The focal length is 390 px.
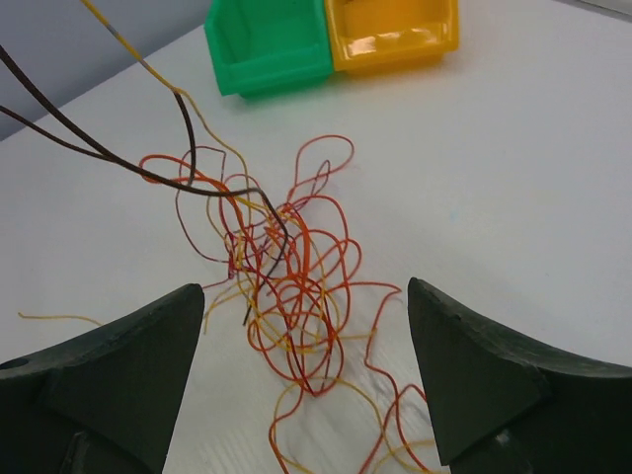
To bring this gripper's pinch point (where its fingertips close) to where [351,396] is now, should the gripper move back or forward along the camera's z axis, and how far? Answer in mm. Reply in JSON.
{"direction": "forward", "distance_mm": 92}

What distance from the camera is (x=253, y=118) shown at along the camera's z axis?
415 millimetres

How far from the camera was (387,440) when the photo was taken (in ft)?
0.73

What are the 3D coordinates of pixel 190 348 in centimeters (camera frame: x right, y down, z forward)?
(-4.4, 3.7, 13.3)

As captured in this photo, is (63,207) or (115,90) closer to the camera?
(63,207)

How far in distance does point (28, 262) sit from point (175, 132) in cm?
19.4

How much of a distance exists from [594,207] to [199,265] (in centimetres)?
30.2

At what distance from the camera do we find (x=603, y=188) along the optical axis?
28.1cm

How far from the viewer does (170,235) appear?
1.140ft

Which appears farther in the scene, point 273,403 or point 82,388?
point 273,403

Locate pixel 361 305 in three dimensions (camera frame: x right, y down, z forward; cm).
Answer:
(3.1, 4.6, 27.2)

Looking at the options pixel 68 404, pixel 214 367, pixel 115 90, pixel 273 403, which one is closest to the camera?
pixel 68 404

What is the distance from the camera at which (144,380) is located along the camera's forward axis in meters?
0.10

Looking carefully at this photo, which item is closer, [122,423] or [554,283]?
[122,423]

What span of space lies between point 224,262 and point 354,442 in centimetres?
16.7

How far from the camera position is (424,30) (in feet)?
1.19

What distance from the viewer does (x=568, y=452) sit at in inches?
2.30

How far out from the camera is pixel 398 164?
0.34m

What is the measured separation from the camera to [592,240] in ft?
0.86

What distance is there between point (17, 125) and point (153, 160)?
0.27m

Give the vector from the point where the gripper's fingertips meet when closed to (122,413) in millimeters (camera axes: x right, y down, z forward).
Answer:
(-39, 20, -61)

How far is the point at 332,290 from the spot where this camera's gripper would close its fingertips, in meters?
0.14

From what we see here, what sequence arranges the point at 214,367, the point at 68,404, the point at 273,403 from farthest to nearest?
the point at 214,367 → the point at 273,403 → the point at 68,404

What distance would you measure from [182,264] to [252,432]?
15.0 centimetres

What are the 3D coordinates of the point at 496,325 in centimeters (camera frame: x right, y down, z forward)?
(4.5, 2.1, 9.7)

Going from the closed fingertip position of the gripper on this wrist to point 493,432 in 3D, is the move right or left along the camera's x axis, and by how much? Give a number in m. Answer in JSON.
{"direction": "right", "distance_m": 0.040}

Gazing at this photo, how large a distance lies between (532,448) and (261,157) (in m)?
0.34
